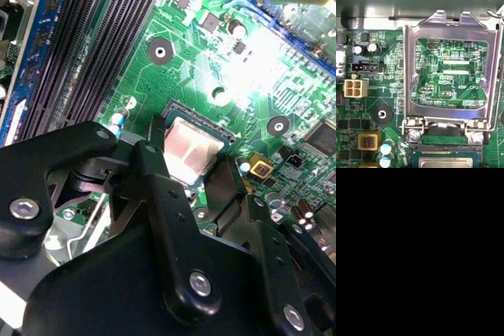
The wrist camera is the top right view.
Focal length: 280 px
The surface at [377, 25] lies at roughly 17.1 cm from the camera.
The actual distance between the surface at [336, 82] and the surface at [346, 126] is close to 2.7 cm.
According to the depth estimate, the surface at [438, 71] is 16.3 cm from the camera.
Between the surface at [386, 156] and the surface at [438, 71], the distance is 5.7 cm.
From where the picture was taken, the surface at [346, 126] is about 16.7 cm away.
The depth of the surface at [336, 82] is 16.8 cm.
